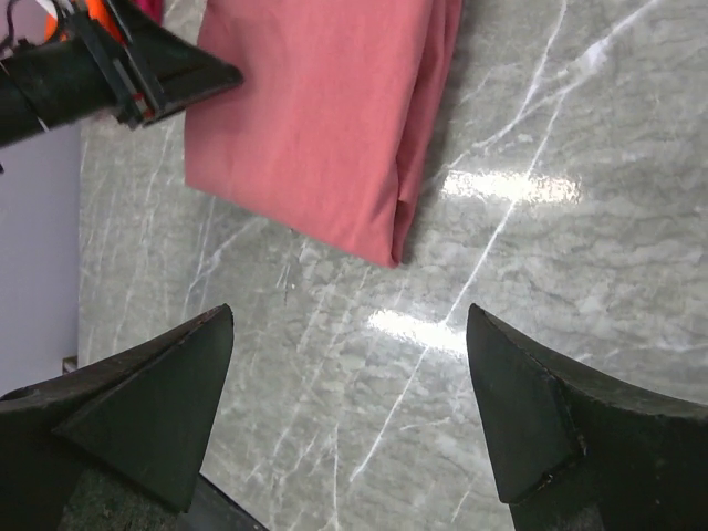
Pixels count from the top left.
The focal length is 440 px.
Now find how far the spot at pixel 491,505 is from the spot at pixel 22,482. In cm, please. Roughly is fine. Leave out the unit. 30
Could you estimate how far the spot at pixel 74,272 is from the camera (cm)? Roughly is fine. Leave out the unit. 76
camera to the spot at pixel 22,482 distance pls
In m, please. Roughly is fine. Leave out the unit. 0.06
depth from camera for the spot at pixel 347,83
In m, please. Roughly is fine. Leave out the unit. 0.31
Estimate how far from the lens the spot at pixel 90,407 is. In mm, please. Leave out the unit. 72
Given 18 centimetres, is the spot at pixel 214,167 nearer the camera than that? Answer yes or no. No.
